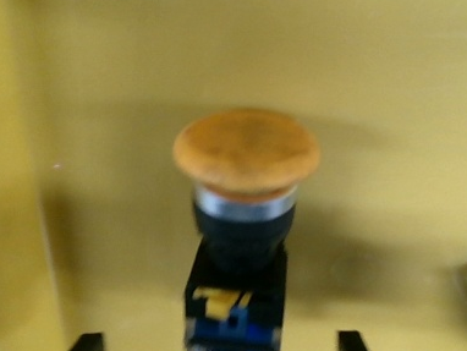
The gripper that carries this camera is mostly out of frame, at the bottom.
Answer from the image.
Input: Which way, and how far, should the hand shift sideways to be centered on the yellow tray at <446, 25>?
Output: right 0.062 m
